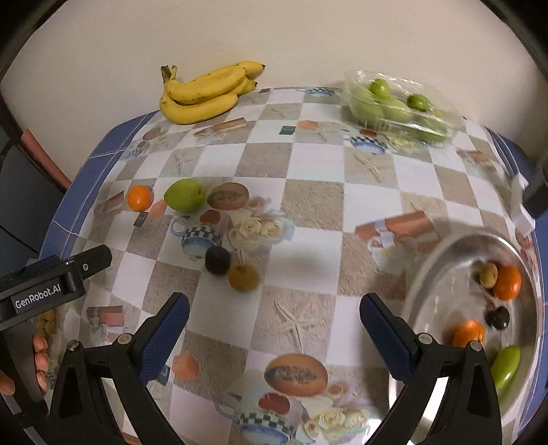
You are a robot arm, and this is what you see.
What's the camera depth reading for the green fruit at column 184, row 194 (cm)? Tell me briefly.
Depth: 22 cm.

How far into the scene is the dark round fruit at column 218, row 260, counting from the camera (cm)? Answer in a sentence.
Its depth is about 19 cm.

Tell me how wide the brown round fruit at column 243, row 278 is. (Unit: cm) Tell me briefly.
Roughly 3 cm.

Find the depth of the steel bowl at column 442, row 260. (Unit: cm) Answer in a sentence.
The steel bowl at column 442, row 260 sits about 15 cm away.

